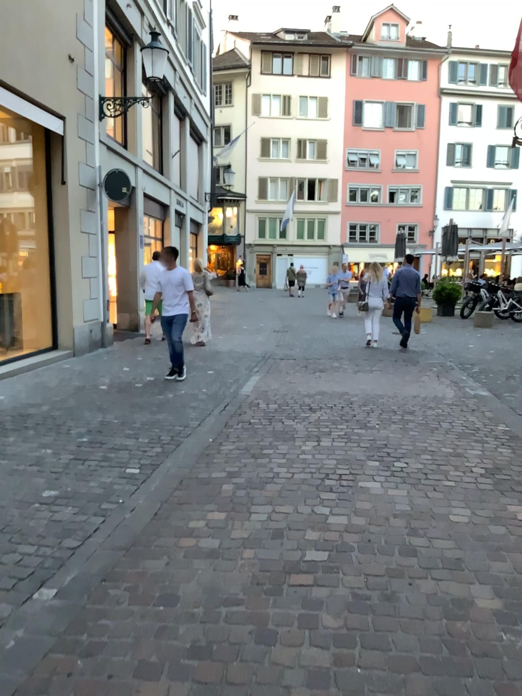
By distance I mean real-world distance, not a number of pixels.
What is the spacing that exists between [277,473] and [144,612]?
1.74m

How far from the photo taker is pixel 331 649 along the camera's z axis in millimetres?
2072

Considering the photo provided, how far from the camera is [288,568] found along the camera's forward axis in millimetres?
2650

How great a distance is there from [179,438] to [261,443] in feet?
2.27

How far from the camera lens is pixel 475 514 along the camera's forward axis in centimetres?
326

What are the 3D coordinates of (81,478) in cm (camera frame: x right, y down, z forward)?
(-118, 91, 385)

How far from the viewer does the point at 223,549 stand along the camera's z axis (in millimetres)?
2857

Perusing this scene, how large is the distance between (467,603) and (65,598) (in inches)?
65.7

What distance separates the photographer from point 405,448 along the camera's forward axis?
4477 millimetres

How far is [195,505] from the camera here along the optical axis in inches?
135

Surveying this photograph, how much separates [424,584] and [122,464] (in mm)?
2350

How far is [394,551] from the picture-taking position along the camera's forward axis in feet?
9.23

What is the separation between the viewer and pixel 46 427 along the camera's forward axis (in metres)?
4.97

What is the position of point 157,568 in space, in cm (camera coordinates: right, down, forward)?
(-47, 105, 269)

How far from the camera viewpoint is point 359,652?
2055 mm

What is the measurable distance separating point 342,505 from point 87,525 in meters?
1.44

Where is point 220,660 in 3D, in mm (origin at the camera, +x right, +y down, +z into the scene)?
(-139, 1120, 2035)
